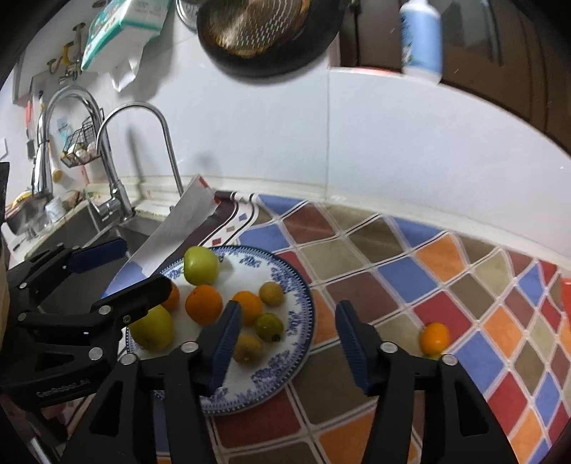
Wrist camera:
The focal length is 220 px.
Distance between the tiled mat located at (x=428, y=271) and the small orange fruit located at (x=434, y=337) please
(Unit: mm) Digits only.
126

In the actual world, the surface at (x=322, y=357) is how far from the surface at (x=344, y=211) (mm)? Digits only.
212

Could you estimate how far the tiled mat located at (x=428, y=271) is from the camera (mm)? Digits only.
266

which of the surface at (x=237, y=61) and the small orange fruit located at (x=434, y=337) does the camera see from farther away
surface at (x=237, y=61)

